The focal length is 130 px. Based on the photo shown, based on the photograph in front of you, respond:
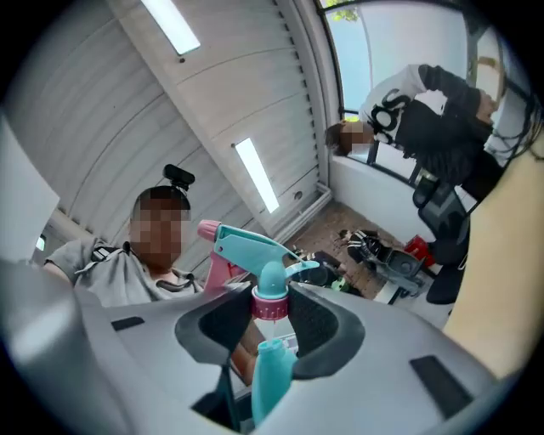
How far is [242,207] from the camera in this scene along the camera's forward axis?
86.17 inches

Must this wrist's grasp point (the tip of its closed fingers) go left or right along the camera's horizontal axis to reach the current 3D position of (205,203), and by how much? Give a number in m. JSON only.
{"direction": "left", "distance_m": 0.950}

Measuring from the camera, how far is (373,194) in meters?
2.140

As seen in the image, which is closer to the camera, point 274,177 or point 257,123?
point 257,123

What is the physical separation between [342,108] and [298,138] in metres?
0.959

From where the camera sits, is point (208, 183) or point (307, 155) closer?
point (208, 183)

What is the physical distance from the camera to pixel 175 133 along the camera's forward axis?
102.9 centimetres

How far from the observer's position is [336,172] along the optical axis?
257.3 cm

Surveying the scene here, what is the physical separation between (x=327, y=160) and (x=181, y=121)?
102.06 inches

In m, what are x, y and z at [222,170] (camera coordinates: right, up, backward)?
(-0.586, 0.585, -1.415)

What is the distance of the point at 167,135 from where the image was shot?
0.982m

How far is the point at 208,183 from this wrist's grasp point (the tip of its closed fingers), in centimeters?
179.7

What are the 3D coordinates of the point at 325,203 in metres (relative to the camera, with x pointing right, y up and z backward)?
(1.376, 0.407, -3.095)

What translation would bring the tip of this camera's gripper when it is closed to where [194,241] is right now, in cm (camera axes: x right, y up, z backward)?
(-129.7, -32.1, -185.2)

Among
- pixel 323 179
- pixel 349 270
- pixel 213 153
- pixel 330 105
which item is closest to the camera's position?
pixel 213 153

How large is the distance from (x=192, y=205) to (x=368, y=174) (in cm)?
296.8

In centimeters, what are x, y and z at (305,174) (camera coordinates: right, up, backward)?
(73.6, 97.7, -265.4)

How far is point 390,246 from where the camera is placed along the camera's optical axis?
1.428 m

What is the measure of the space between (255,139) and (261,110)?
413 mm

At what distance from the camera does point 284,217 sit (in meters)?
3.022

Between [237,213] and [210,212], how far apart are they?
480mm

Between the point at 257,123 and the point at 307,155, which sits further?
the point at 307,155

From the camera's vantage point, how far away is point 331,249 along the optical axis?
8.381 ft

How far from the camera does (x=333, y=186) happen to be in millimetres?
2943

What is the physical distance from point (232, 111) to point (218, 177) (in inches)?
34.07

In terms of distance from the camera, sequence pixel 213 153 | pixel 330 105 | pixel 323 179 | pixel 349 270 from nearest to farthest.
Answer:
pixel 213 153 < pixel 330 105 < pixel 349 270 < pixel 323 179

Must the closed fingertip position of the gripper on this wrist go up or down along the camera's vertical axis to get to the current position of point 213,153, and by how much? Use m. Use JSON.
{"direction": "up", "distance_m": 0.779}
